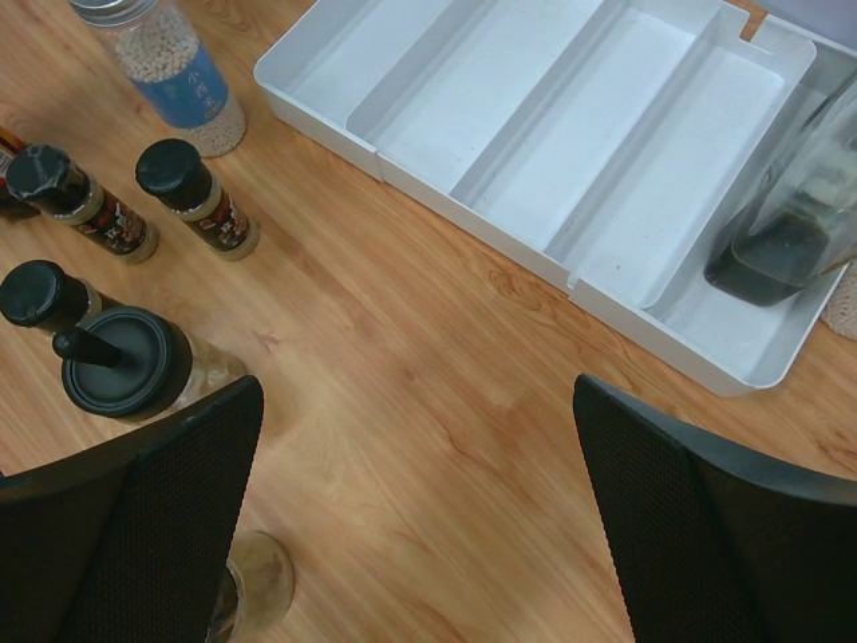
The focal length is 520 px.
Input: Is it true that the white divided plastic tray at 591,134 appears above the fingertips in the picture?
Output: yes
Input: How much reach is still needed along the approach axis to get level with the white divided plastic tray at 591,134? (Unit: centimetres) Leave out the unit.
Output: 30.2
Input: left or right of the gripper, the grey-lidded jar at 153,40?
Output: left
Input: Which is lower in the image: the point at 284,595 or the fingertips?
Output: the point at 284,595
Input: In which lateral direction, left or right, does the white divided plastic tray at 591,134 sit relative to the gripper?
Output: right
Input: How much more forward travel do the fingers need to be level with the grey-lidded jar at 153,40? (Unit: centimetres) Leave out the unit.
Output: 27.4
